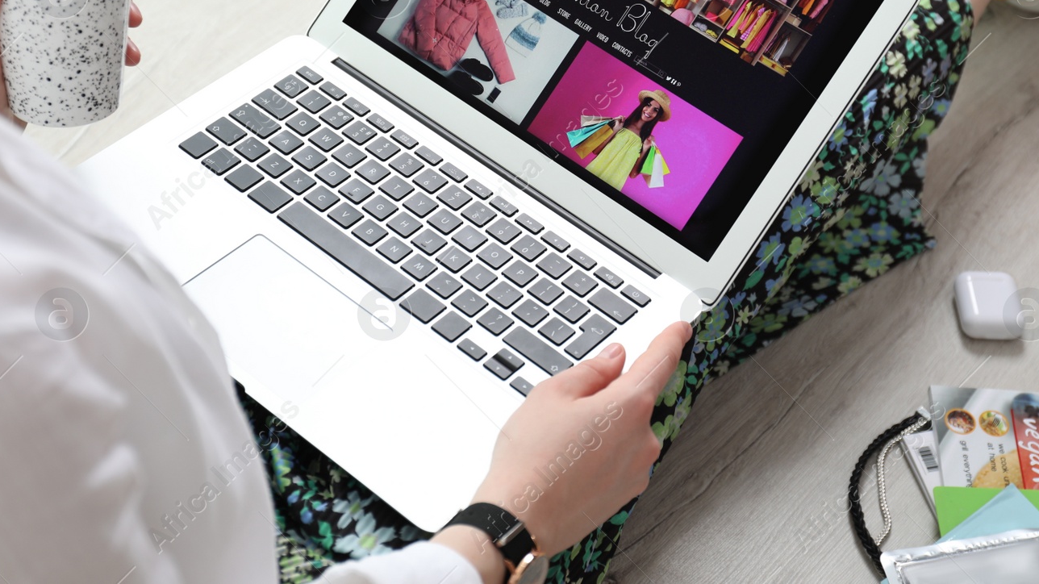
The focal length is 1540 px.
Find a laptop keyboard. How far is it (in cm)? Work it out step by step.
Position in the image: (415, 226)
Opposite edges: (229, 113), (601, 342)
Span in the image = sqrt((601 - 229)^2 + (342 - 113)^2) = 437 px
Actual span ≈ 25.9 cm
Depth = focal length * actual span / span in the image = 1540 * 25.9 / 437 = 91.3 cm
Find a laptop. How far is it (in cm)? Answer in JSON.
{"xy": [505, 135], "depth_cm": 94.3}
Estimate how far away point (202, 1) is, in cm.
122.4
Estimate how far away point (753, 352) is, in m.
1.084
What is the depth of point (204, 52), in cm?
119.3
